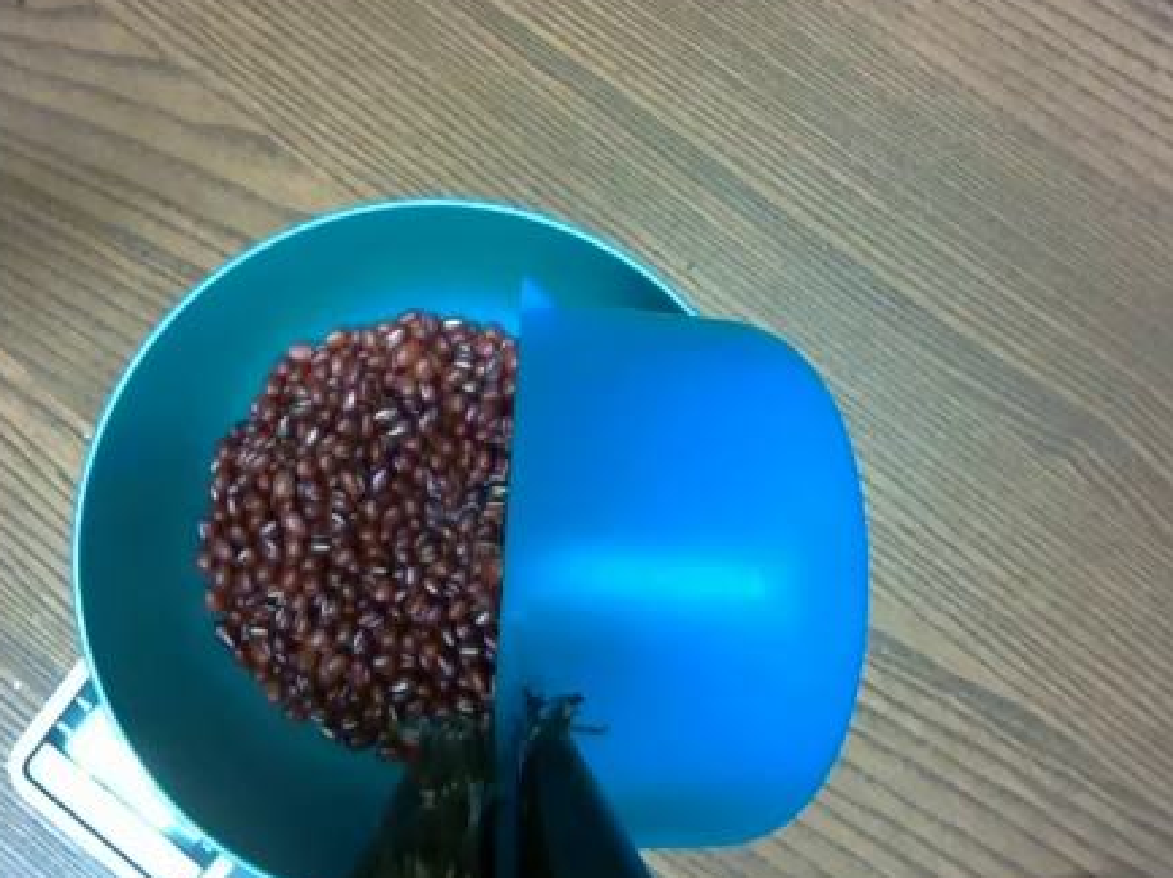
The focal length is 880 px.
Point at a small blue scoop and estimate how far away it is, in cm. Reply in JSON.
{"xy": [685, 560], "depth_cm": 10.1}
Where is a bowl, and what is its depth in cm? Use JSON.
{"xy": [285, 798], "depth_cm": 22.3}
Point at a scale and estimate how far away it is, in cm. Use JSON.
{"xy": [79, 776], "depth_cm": 28.0}
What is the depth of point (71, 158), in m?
0.312
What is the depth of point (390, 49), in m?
0.320
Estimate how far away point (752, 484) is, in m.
0.105
